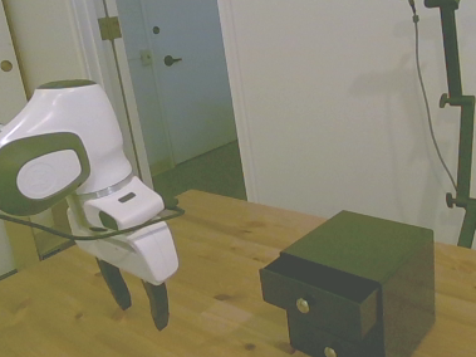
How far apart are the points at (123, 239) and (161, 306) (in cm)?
11.2
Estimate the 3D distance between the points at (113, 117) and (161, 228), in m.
0.147
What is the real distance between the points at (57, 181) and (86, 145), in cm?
5.4
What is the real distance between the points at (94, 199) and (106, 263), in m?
0.147
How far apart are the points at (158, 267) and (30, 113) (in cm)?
22.9
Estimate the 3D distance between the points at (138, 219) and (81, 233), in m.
0.164
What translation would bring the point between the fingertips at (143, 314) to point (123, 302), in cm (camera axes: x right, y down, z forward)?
-3.4, -1.1, 1.9
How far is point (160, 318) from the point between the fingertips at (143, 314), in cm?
5.4
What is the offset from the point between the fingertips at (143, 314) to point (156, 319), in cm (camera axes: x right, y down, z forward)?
2.9, -1.0, -4.7
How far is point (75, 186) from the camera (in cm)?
55.5
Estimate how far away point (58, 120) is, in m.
0.551
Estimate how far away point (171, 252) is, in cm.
60.8
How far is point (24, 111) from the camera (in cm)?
55.2
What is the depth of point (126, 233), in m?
0.586
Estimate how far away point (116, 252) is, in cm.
64.4
